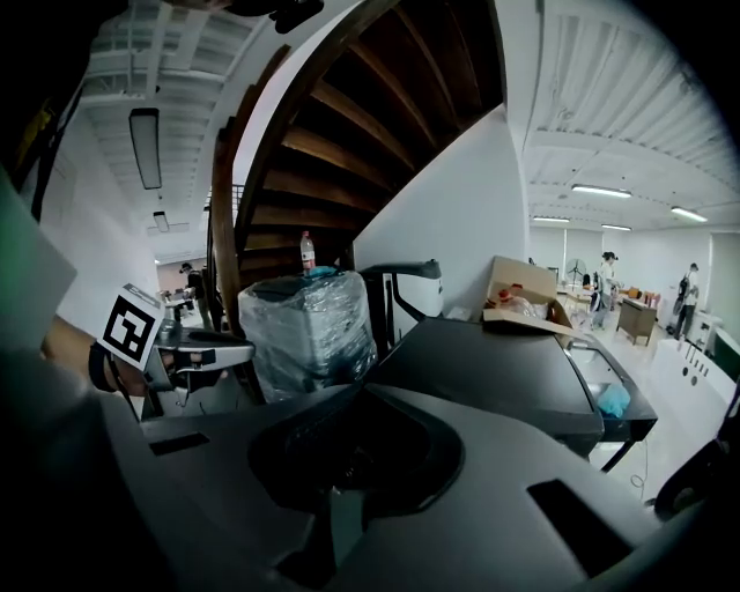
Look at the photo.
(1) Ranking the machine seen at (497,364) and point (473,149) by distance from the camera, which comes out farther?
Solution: point (473,149)
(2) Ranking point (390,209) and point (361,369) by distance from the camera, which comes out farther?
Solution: point (390,209)
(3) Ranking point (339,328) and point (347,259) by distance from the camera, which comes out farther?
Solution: point (347,259)
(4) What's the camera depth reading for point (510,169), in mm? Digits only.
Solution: 983
